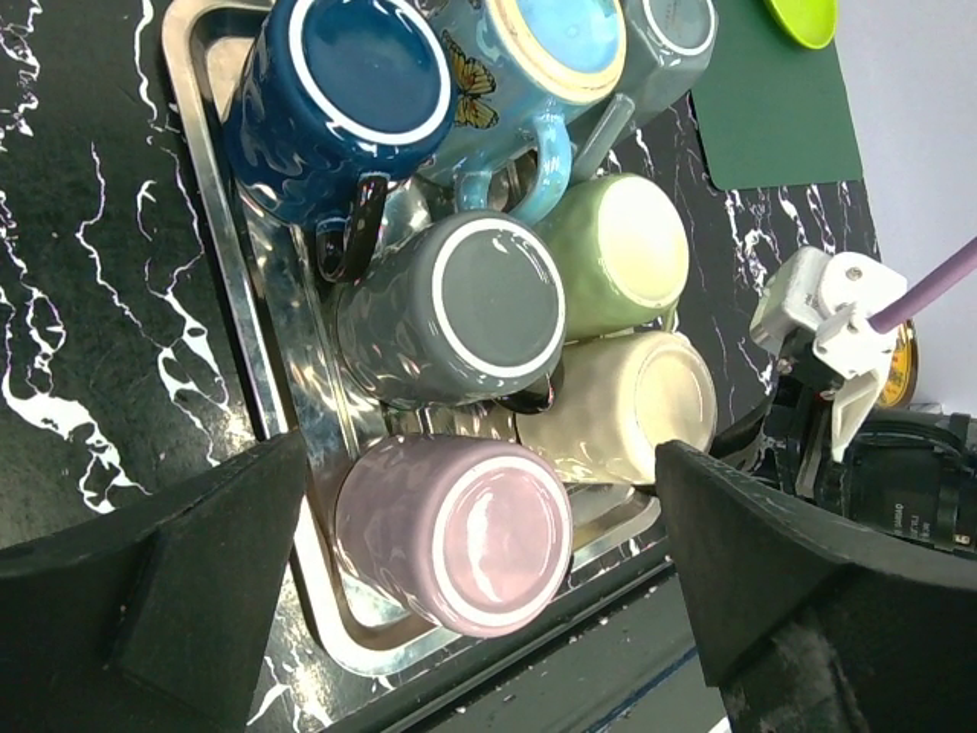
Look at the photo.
Tap the green mug at <615, 240> on its side nearest the dark grey mug at <455, 319>. Does it scoot left or right as the camera sees it?

Right

If this photo were flipped vertically, top to bottom, would the green mug at <615, 240> be on the right or left side of the dark grey mug at <455, 319>?

Right

